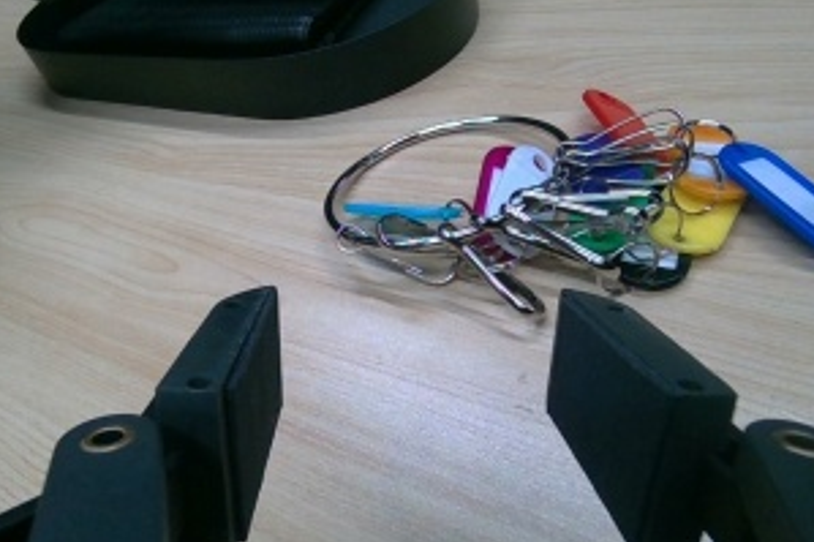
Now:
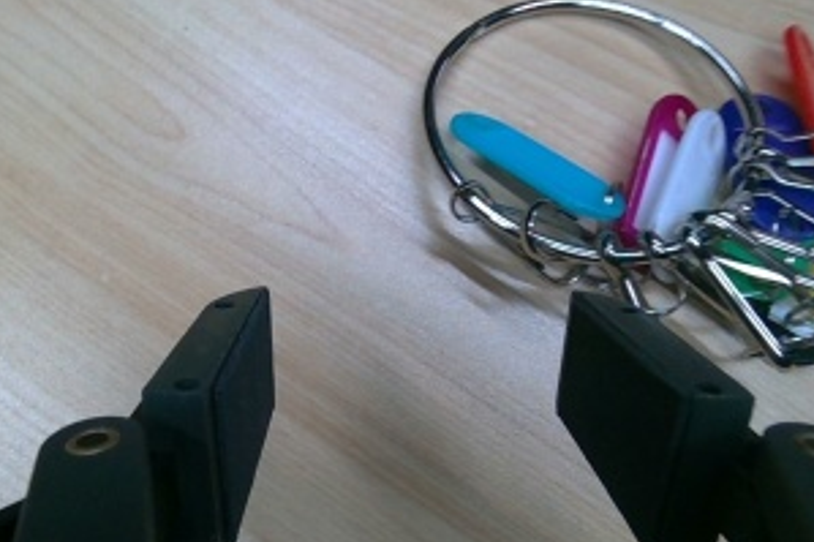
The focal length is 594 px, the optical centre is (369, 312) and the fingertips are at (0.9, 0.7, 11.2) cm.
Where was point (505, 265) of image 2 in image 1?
[402, 285]
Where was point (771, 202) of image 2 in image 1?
[585, 181]
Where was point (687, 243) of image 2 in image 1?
[507, 213]
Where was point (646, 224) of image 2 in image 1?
[482, 216]
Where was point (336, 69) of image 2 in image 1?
[276, 208]
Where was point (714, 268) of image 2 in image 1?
[536, 224]
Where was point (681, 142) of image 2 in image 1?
[506, 167]
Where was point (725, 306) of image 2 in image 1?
[570, 256]
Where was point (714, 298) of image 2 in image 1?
[557, 252]
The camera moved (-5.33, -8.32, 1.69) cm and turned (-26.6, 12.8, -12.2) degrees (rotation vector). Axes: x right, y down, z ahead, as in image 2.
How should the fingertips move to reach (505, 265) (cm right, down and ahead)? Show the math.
Match in image 1: (402, 285)
Lens distortion: small
Corrected for the turn = (402, 285) rotated by (26.6, -12.8, 12.2) degrees = (301, -27)
Disparity in y = -27 - 265 = -292 px
Pixels from centre = -27 - 312 = -339 px
Depth = (focal length · move down - pixels from centre · move ahead) / disparity = (594 · (-8.32) - (-339) · 1.69) / (-292) = (-4942.08 - (-572.91)) / (-292) = -4369.17 / (-292) = 15.0 cm
Right of the camera = (x - centre x) · depth / focal length = (505 - 369) · 15.0 / 594 = 3.4 cm
Down from the camera = (y - centre y) · depth / focal length = (265 - 312) · 15.0 / 594 = -1.2 cm
Offset = (right, down, depth) - fingertips = (3.4, -1.2, 15.0) - (0.9, 0.7, 11.2) = (2.5, -1.9, 3.8) cm
If I closed now, would that point be between the fingertips? no
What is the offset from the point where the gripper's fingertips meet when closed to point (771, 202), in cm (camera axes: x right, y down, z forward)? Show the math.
Match in image 1: (585, 181)
Lens distortion: small
Corrected for the turn = (585, 181) rotated by (26.6, -12.8, 12.2) degrees = (531, -97)
Disparity in y = -97 - 202 = -299 px
Pixels from centre = -97 - 312 = -409 px
Depth = (focal length · move down - pixels from centre · move ahead) / disparity = (594 · (-8.32) - (-409) · 1.69) / (-299) = (-4942.08 - (-691.21)) / (-299) = -4250.87 / (-299) = 14.2 cm
Right of the camera = (x - centre x) · depth / focal length = (771 - 369) · 14.2 / 594 = 9.6 cm
Down from the camera = (y - centre y) · depth / focal length = (202 - 312) · 14.2 / 594 = -2.6 cm
Offset = (right, down, depth) - fingertips = (9.6, -2.6, 14.2) - (0.9, 0.7, 11.2) = (8.7, -3.3, 3.0) cm
If I closed now, would that point be between the fingertips? no
